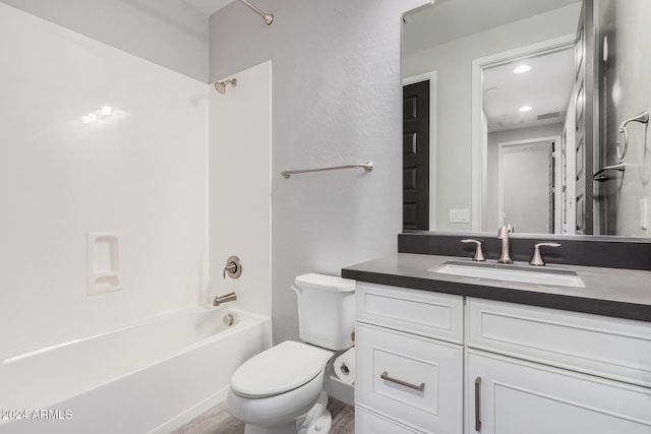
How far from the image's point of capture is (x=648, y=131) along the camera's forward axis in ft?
3.27

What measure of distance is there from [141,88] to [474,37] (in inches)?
80.1

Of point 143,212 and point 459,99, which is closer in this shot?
point 459,99

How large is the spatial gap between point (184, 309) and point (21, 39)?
1841 mm

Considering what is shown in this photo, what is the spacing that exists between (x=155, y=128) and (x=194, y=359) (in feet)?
5.09

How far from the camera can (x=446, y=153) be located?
1.49 m

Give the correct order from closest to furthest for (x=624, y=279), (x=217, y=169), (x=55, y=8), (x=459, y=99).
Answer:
(x=624, y=279) < (x=459, y=99) < (x=55, y=8) < (x=217, y=169)

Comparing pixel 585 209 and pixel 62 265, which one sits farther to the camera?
pixel 62 265

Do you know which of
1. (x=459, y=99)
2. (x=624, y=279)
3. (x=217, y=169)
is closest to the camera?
(x=624, y=279)

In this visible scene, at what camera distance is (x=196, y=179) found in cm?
245

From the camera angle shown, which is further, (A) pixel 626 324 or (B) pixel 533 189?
(B) pixel 533 189

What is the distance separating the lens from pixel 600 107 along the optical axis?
1.18 meters

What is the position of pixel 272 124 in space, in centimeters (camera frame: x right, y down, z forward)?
(-37, -63, 213)

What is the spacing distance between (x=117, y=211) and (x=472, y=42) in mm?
2206

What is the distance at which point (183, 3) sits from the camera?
7.66 feet

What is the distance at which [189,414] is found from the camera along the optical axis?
66.7 inches

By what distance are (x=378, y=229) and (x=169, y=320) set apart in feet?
5.22

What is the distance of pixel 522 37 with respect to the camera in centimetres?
130

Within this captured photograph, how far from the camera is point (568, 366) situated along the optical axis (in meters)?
0.73

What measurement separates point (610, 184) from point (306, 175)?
4.69 feet

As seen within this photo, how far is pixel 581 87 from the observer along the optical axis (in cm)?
122

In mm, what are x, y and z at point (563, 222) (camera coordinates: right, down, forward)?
(941, 20, 1234)

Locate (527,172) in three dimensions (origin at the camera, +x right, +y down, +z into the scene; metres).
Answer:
(0.85, -0.19, 1.31)
